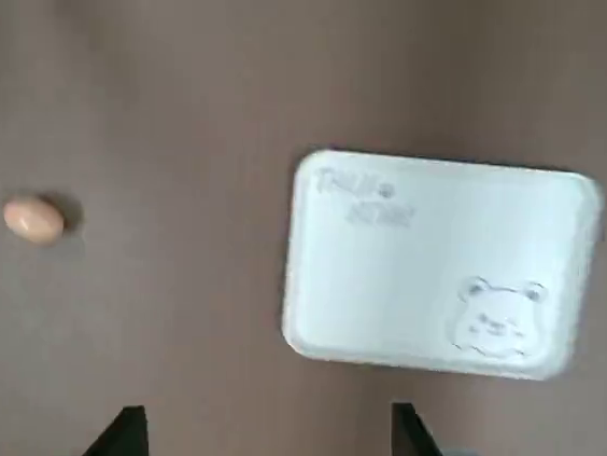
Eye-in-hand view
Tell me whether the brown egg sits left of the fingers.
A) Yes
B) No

A

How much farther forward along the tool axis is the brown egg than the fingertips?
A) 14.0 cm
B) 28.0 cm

B

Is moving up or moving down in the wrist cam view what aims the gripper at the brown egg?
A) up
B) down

A

